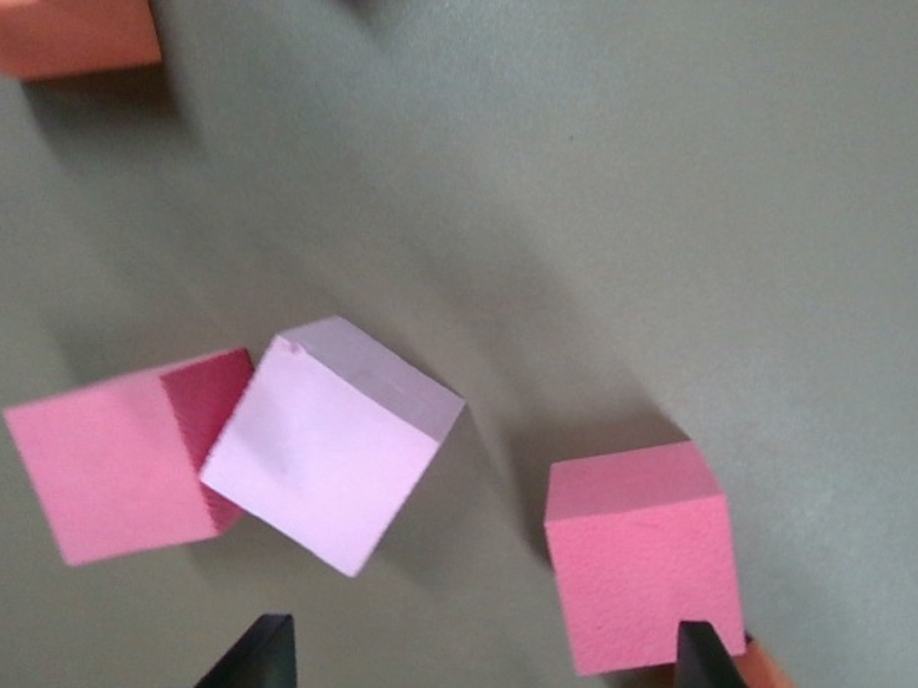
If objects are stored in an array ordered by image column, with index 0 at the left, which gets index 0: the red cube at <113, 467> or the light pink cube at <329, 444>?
the red cube
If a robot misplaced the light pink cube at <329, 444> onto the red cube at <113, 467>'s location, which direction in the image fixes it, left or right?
right
